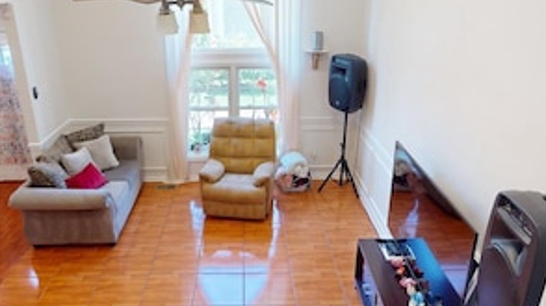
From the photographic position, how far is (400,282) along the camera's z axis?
2940 mm

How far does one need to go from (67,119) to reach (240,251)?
8.91 ft

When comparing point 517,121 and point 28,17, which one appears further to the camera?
point 28,17

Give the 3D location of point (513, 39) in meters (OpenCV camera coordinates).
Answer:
(1.19, -0.56, 2.17)

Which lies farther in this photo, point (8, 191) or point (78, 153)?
point (8, 191)

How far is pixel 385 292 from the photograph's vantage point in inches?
112

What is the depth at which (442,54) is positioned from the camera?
300 cm

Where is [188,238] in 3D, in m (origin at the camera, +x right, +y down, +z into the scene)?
(-0.85, 0.85, 4.25)

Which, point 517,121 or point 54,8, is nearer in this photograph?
point 517,121

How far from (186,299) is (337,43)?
324 cm

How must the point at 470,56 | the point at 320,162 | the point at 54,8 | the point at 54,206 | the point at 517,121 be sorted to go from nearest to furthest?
the point at 517,121
the point at 470,56
the point at 54,206
the point at 54,8
the point at 320,162

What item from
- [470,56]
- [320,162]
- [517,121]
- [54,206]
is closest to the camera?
[517,121]

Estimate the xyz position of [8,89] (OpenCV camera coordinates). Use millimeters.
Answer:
(-3153, -752, 4993)

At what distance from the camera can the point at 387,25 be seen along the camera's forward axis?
13.7 feet

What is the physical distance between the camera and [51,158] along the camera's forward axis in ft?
14.2

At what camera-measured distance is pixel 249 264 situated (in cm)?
385

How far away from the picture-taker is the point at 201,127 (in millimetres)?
5447

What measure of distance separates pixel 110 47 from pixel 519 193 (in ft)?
14.6

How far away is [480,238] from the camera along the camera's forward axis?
2.59 m

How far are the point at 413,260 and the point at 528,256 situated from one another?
5.42 feet

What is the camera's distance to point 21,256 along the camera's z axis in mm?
3959

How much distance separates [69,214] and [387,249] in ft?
9.28

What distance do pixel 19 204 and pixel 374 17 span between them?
392 cm
